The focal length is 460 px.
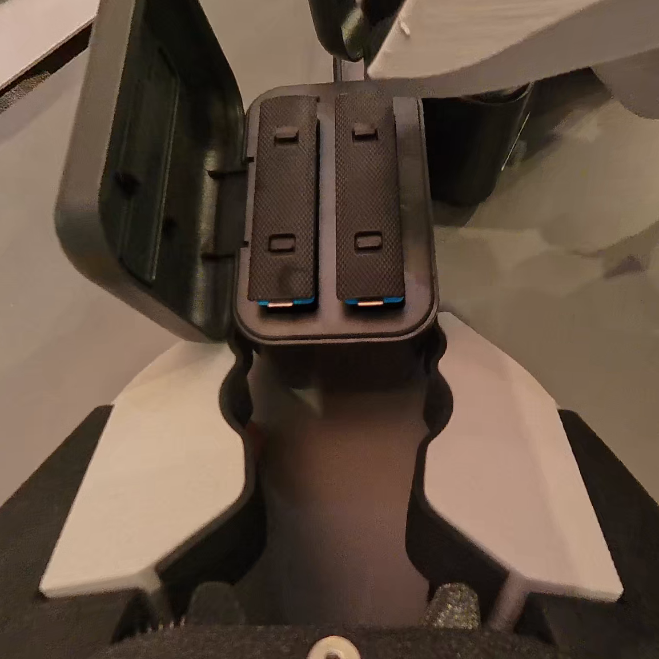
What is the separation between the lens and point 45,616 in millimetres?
56

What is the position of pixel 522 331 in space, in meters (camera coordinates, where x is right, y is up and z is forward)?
(0.064, -0.001, 0.149)

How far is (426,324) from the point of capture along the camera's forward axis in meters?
0.10

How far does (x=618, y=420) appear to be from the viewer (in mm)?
136

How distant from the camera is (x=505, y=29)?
7.1cm

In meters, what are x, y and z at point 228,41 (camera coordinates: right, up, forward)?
(-0.044, 0.125, 0.210)

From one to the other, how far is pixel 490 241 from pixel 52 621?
0.508 feet

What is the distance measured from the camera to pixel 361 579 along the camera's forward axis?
0.417 ft

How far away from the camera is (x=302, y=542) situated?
13.2cm

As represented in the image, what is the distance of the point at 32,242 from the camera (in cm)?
18.1

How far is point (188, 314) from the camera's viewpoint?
101 mm

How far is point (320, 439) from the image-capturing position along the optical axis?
0.14m

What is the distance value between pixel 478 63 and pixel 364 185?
1.45 inches

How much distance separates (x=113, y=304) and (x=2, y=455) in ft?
0.20

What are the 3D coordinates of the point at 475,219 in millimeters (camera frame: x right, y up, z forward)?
(53, 39, 166)
